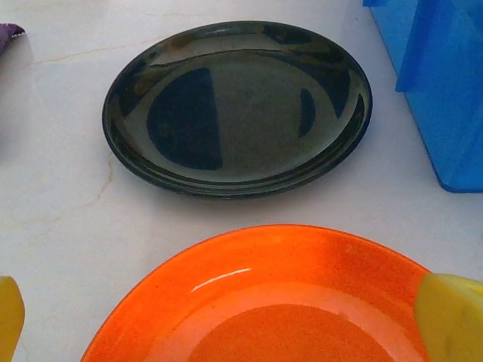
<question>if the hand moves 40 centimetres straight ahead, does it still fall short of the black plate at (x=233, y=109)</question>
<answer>nope</answer>
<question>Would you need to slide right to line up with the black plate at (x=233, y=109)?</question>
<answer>yep</answer>
